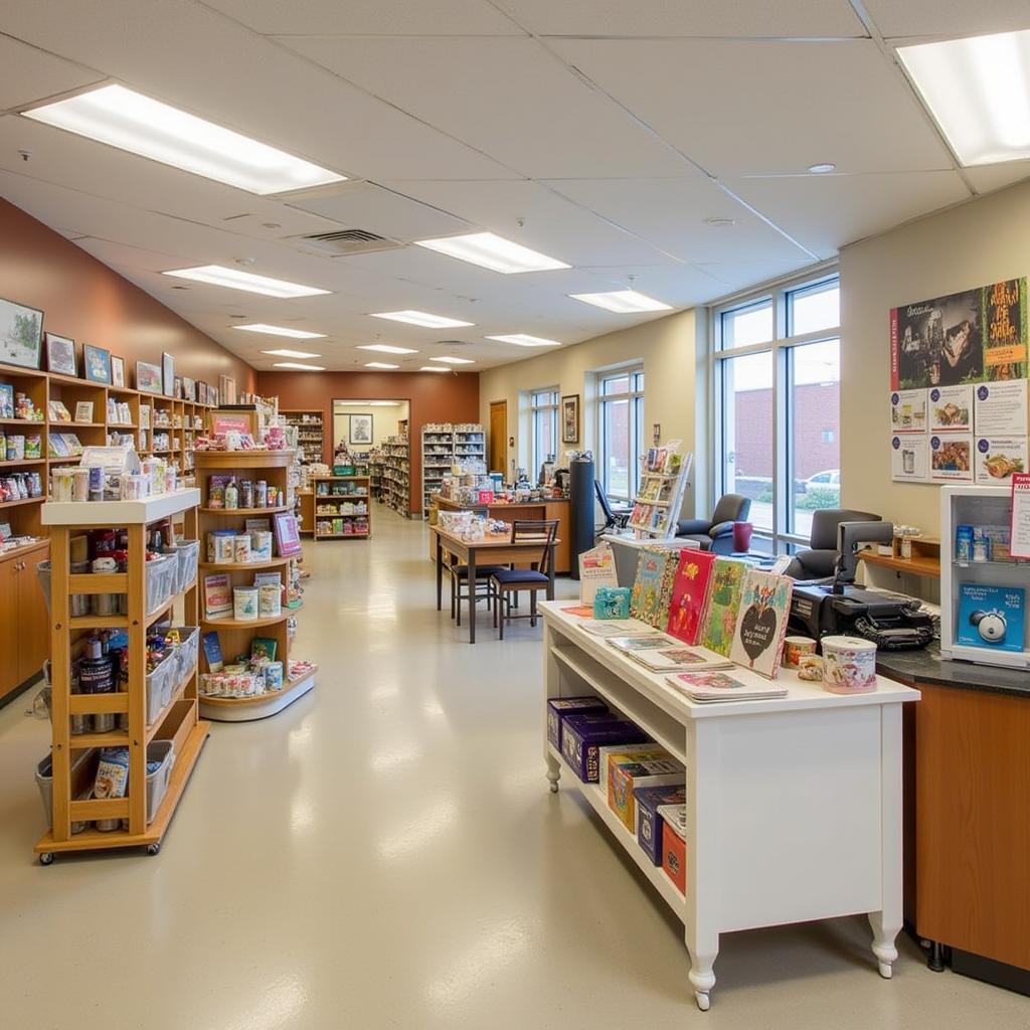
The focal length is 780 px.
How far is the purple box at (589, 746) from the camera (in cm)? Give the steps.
Edge pixels: (562, 742), (646, 742)
Physical size ≈ 35.2 cm
Size in pixels = 646 − 562 = 84 px
Depth = focal length × physical size ÷ size in pixels = 780 × 35.2 ÷ 84 = 326.9 cm
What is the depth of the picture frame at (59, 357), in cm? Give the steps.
Edge pixels: (61, 336), (61, 375)
Physical size ≈ 29.0 cm
Size in pixels = 375 − 336 = 39 px
Depth = focal length × physical size ÷ size in pixels = 780 × 29.0 ÷ 39 = 580.0 cm
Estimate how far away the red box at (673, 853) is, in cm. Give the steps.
Edge pixels: (665, 821), (684, 893)
Physical size ≈ 23.3 cm
Size in pixels = √((684 − 665)² + (893 − 821)²) = 74 px
Depth = focal length × physical size ÷ size in pixels = 780 × 23.3 ÷ 74 = 245.6 cm
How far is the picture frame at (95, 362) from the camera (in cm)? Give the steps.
Edge pixels: (97, 347), (97, 383)
Physical size ≈ 30.2 cm
Size in pixels = 383 − 347 = 36 px
Depth = focal length × physical size ÷ size in pixels = 780 × 30.2 ÷ 36 = 654.3 cm
